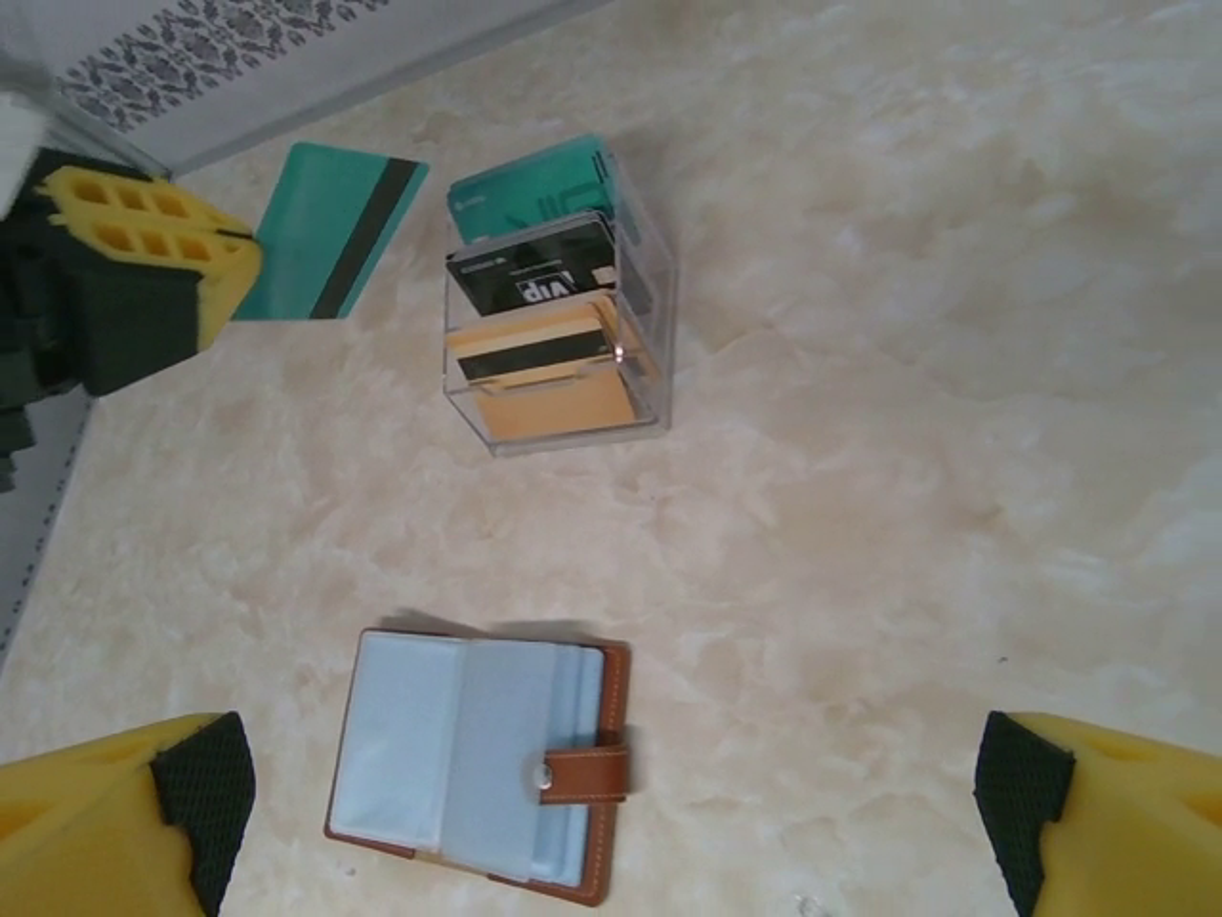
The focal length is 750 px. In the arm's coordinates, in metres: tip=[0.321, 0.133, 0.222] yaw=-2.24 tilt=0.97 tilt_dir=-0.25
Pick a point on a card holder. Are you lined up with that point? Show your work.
Card holder: at (480, 767)
Spot straight below the gripper: (918, 770)
Gap right in the picture ≈ -0.182 m
Gap up in the picture ≈ 0.005 m
Picture right, in the arm's axes = (cos(yaw), sin(yaw)) = (cos(-2.24), sin(-2.24)) = (-0.620, -0.784)
Picture up, in the arm's axes = (-sin(yaw), cos(yaw)) = (0.784, -0.620)
Move = gap right × picture right + gap up × picture up = -0.182 × (-0.620, -0.784) + 0.005 × (0.784, -0.620) = (0.117, 0.140) m
Target = tip + move = (0.321, 0.133) + (0.117, 0.140) = (0.438, 0.273) m
Length of the move = √(0.117² + 0.140²) = 0.182 m
Lined up (within 0.02 m)? 0.182 ≥ 0.02, so no
